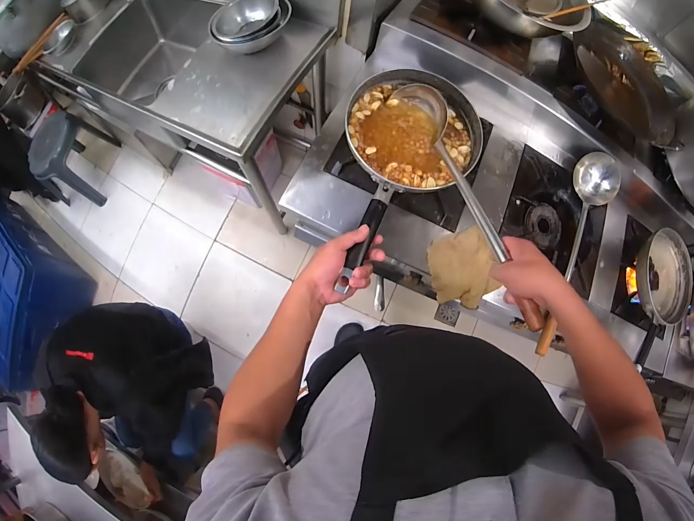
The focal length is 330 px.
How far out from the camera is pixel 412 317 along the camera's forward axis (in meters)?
1.402

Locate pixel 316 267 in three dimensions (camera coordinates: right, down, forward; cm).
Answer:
(-4.6, 1.0, 49.9)

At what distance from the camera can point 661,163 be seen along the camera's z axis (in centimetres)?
60.8

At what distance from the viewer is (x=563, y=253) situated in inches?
29.45

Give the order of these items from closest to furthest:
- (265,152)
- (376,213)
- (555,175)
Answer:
1. (376,213)
2. (555,175)
3. (265,152)

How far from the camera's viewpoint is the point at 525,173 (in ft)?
2.353

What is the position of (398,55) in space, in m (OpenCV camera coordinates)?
(0.119, -0.539, 0.750)

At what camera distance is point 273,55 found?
25.53 inches

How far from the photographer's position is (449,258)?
65.4 cm

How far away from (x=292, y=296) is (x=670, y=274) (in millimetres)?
1048

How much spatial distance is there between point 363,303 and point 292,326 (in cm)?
107.3

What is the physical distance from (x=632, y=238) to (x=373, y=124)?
79.4 centimetres

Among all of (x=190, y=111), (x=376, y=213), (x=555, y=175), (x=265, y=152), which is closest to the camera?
(x=376, y=213)

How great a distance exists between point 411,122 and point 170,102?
21.57 inches

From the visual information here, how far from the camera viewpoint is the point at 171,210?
144.5 centimetres

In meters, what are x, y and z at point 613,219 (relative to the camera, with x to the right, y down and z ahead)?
(0.736, -0.103, 0.702)

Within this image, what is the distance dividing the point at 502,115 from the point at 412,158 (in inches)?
13.21

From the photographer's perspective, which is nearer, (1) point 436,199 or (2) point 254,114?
(2) point 254,114

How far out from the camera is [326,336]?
4.517 ft

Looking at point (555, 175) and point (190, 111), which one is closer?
point (190, 111)

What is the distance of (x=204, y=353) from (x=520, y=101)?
1.232 meters

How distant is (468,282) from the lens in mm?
636

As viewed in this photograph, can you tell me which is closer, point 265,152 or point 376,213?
point 376,213
